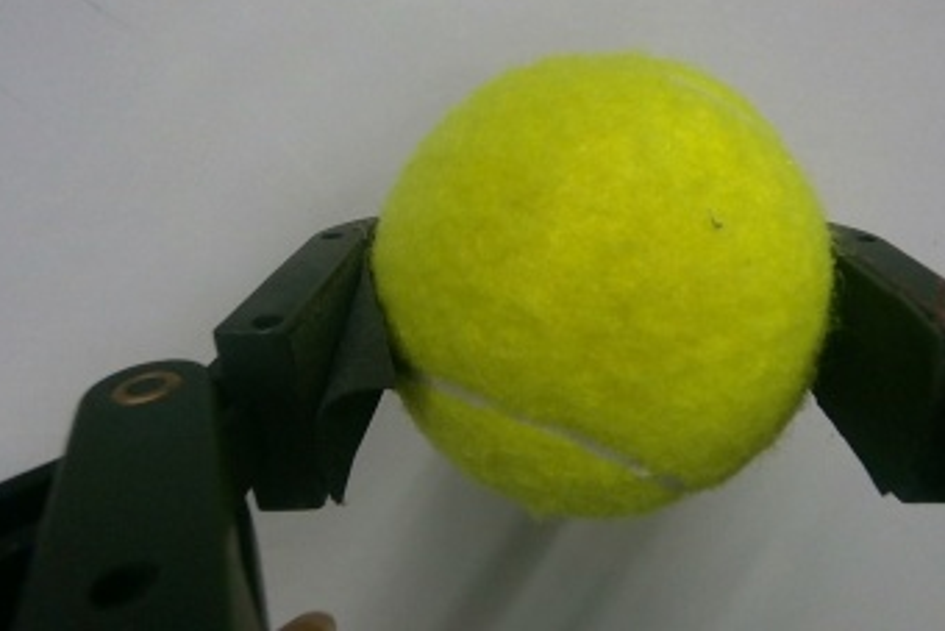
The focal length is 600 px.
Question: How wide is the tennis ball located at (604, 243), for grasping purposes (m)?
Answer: ~0.061 metres

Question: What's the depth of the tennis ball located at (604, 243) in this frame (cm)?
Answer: ~7.0 centimetres

